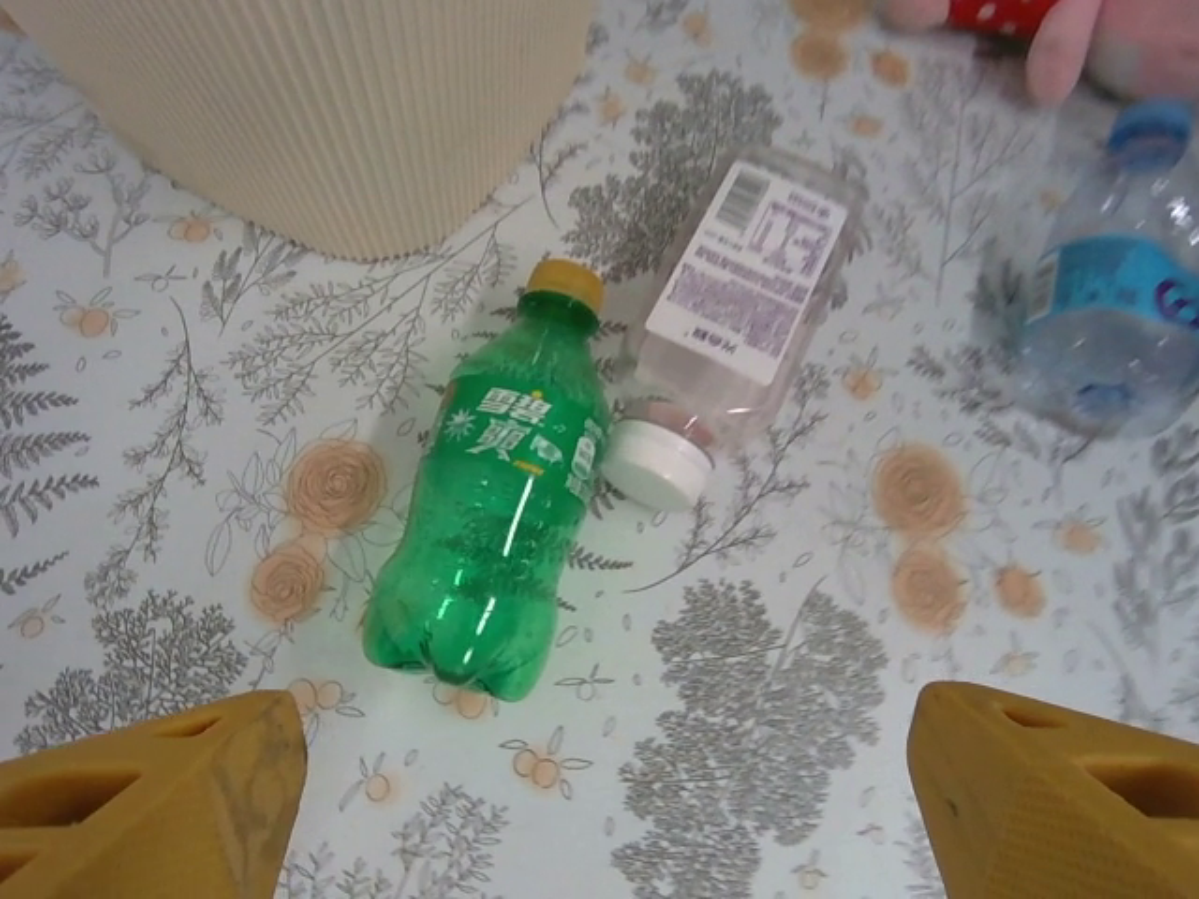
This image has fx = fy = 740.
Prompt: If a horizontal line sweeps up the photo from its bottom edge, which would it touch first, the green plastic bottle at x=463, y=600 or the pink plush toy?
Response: The green plastic bottle

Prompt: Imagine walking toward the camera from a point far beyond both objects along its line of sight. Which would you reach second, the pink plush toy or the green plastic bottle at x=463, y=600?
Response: The green plastic bottle

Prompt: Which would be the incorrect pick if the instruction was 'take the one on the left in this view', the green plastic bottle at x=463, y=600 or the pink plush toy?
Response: The pink plush toy

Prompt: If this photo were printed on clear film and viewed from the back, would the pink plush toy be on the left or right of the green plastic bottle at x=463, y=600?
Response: Left

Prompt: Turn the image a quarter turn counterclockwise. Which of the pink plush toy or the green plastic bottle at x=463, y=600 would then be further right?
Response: The green plastic bottle

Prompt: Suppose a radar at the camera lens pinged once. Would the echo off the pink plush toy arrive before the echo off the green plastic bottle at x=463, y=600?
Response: No

